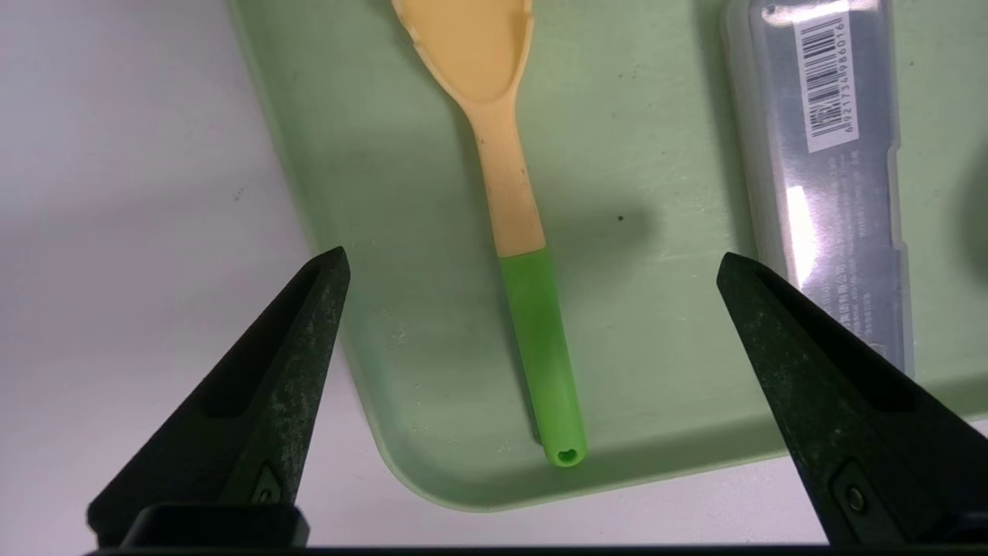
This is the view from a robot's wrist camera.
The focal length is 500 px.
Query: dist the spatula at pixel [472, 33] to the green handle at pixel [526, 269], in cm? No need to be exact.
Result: distance from the spatula at pixel [472, 33] to the green handle at pixel [526, 269] is roughly 6 centimetres
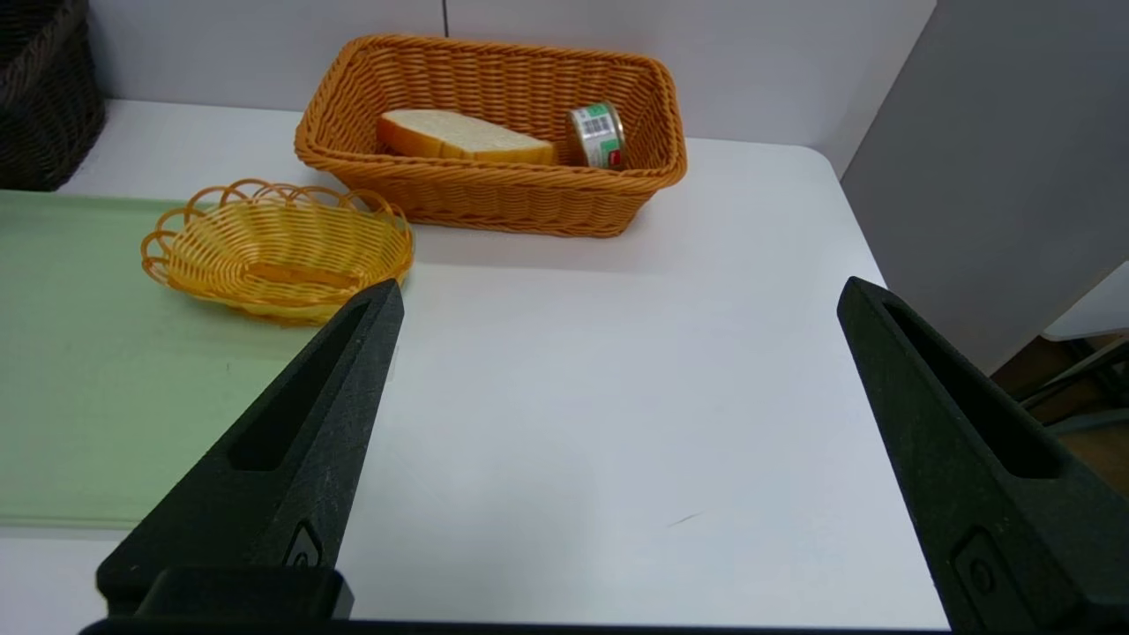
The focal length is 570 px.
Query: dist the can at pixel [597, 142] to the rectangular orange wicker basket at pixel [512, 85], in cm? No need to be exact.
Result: distance from the can at pixel [597, 142] to the rectangular orange wicker basket at pixel [512, 85] is roughly 12 centimetres
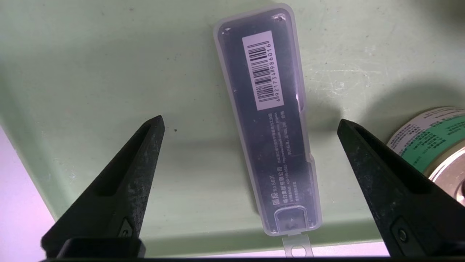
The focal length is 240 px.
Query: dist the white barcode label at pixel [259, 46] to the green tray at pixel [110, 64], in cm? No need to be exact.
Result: distance from the white barcode label at pixel [259, 46] to the green tray at pixel [110, 64] is roughly 8 centimetres
